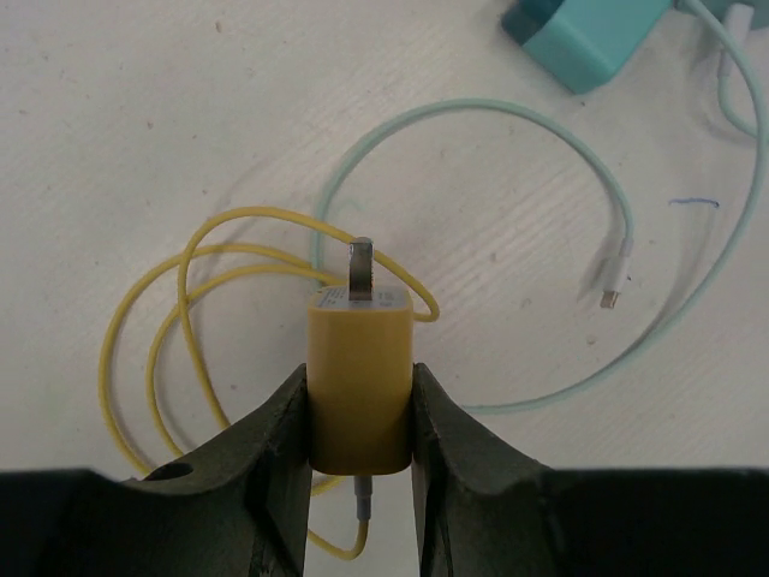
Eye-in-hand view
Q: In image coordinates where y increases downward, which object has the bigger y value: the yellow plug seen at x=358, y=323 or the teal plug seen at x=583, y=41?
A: the yellow plug
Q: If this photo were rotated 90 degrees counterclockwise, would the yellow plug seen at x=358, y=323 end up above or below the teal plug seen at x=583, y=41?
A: below
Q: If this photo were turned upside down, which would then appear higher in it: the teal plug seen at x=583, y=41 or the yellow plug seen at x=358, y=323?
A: the yellow plug
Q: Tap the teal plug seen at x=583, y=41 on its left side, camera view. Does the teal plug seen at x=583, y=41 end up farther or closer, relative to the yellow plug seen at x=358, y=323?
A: farther
